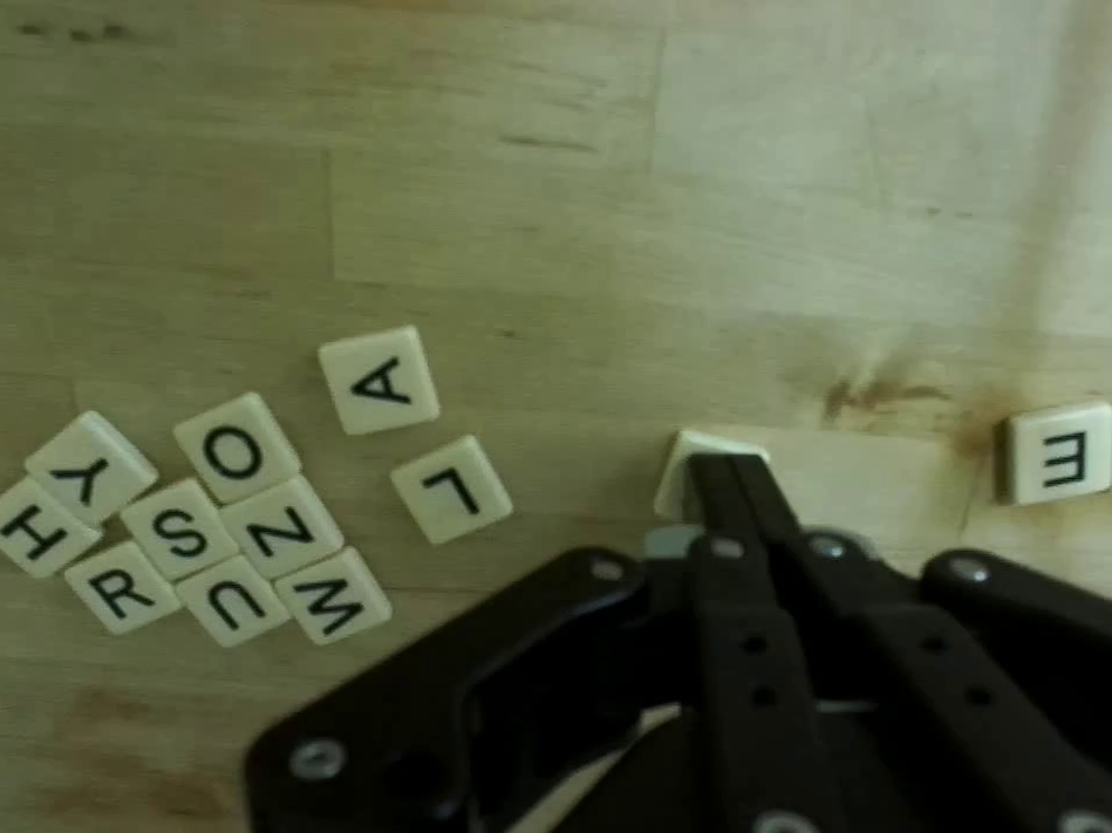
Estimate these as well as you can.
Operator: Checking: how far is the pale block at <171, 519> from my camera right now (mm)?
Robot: approximately 173 millimeters
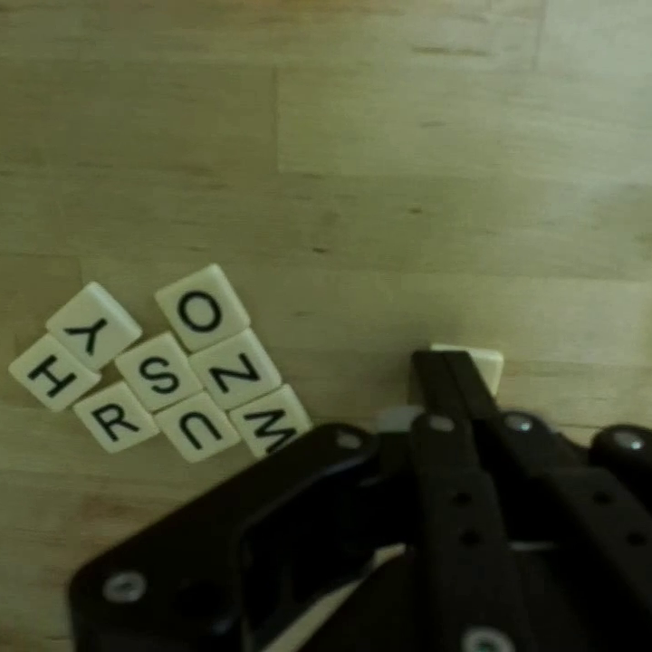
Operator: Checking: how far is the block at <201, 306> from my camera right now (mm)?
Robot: approximately 167 millimeters
